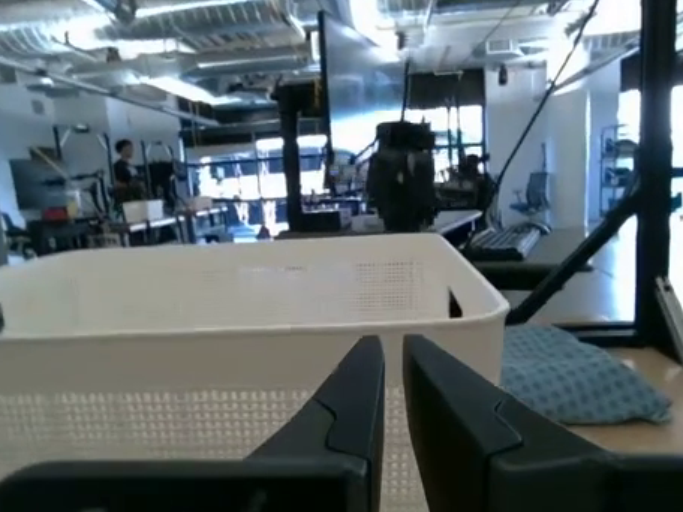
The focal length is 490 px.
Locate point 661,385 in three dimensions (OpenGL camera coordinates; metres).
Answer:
(0.391, -0.159, -0.584)

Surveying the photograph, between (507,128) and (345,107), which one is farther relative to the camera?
(507,128)

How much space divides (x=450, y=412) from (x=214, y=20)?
536.9 centimetres

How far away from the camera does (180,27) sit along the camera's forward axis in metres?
4.79

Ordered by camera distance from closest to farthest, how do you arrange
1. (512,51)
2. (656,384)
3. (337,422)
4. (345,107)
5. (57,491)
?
1. (57,491)
2. (337,422)
3. (656,384)
4. (345,107)
5. (512,51)

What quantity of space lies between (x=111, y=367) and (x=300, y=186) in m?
1.24

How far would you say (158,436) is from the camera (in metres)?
0.19

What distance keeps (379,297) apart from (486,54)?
523.3 centimetres

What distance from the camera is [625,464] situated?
35 millimetres

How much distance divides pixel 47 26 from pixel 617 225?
5.23 metres

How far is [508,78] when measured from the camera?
5.08 metres

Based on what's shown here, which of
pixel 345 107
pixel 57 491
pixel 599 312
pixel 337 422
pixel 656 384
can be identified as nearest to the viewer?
pixel 57 491

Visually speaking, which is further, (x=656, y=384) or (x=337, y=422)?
(x=656, y=384)

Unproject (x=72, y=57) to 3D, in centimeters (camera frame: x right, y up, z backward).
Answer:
(-279.1, 205.7, -502.6)

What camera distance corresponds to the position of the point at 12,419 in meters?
0.19

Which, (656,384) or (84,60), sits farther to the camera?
(84,60)

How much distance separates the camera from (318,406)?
7.1 cm

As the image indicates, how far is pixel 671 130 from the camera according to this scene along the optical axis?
68.0 cm

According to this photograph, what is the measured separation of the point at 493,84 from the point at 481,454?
218.69 inches

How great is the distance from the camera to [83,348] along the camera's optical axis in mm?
181

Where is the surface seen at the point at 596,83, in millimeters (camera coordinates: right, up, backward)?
(2596, 1757, -4923)

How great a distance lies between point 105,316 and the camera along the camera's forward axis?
472mm

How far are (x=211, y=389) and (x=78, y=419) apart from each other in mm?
58
